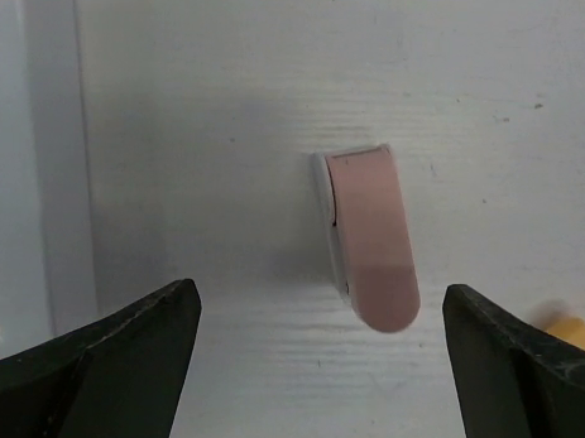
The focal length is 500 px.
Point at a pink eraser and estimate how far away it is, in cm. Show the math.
Position in the image: (372, 245)
Edges: (350, 150), (387, 332)
Apparent size = √((387 − 350)² + (332 − 150)²) = 186 px
Actual size ≈ 6.5 cm
Distance from the camera = focal length × actual size ÷ apparent size = 500 × 6.5 ÷ 186 = 17.5 cm
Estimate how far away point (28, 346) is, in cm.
18.9
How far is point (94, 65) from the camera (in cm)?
17.6
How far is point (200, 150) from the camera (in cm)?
18.8
